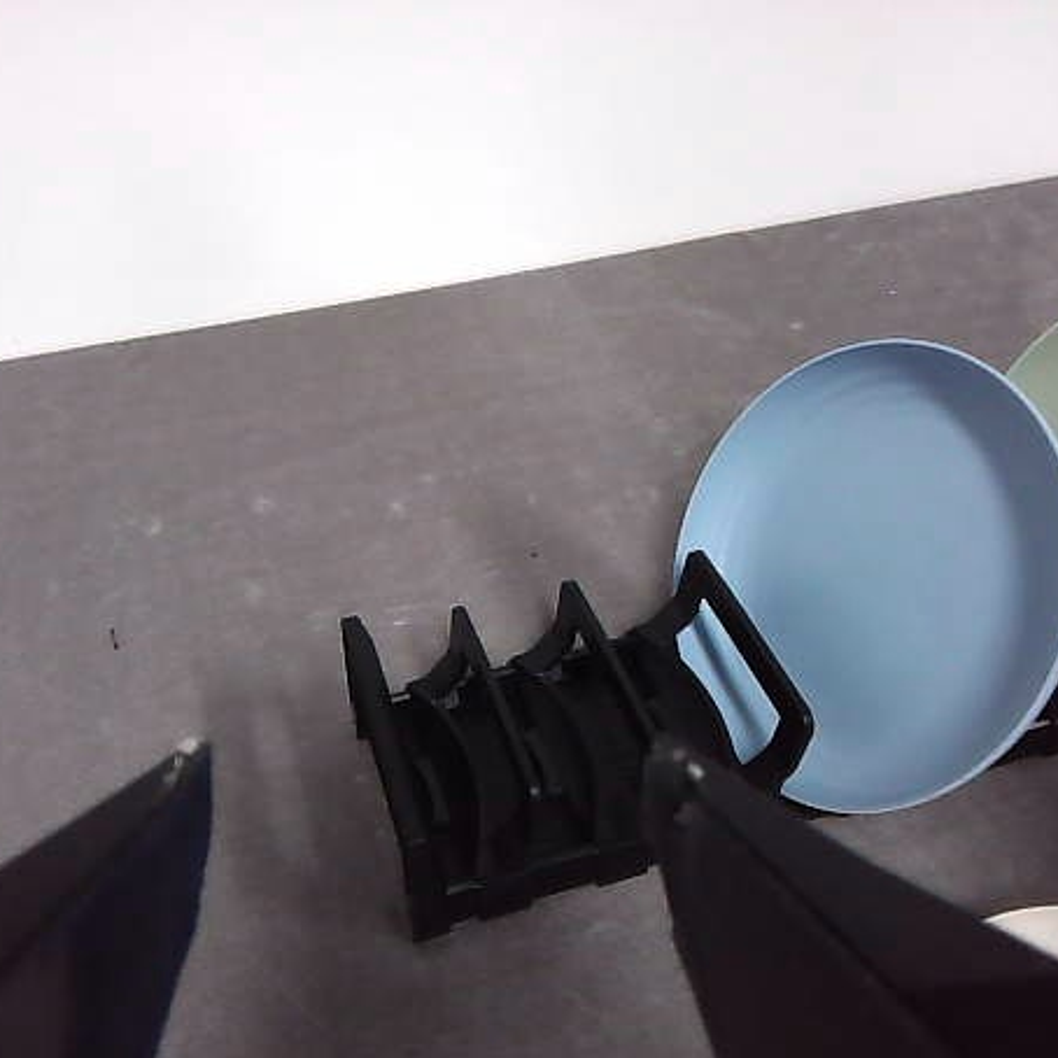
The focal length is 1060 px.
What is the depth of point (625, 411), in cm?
71.2
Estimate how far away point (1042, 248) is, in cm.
83.8
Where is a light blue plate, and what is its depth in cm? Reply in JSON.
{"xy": [886, 506], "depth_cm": 47.1}
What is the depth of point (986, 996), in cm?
5.6
